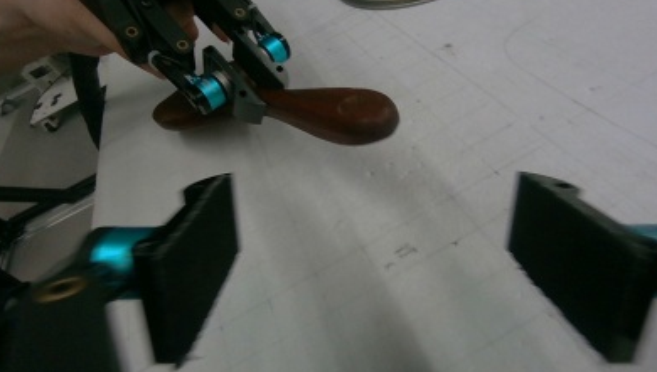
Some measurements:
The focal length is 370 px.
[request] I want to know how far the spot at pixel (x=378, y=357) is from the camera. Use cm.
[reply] Looks like 13.6cm.
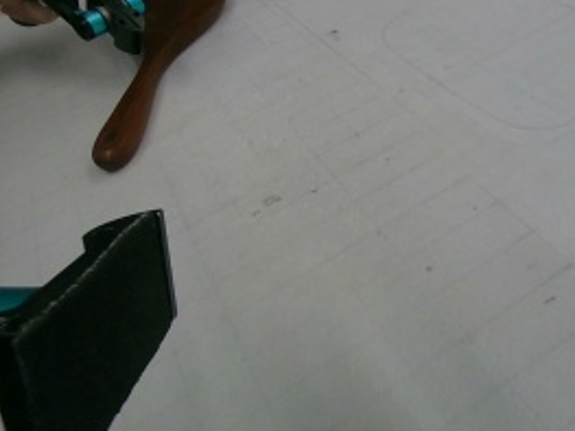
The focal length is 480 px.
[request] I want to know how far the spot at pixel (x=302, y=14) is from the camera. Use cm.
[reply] Looks like 33.9cm.
